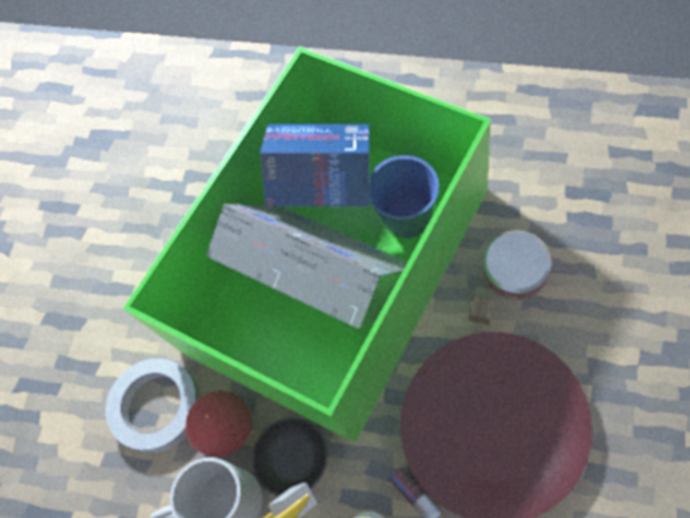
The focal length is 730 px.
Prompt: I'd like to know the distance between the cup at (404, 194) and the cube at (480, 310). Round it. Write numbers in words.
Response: Twenty centimetres

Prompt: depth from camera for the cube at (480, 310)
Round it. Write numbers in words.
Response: Ninety centimetres

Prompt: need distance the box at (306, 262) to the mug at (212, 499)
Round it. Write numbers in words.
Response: Thirty-one centimetres

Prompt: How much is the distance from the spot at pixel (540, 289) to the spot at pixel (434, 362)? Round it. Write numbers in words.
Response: Seventeen centimetres

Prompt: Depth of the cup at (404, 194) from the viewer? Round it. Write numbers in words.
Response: Ninety-nine centimetres

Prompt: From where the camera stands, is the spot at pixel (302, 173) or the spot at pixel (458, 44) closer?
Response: The spot at pixel (302, 173)

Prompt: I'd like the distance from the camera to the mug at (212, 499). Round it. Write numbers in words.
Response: Eighty-eight centimetres

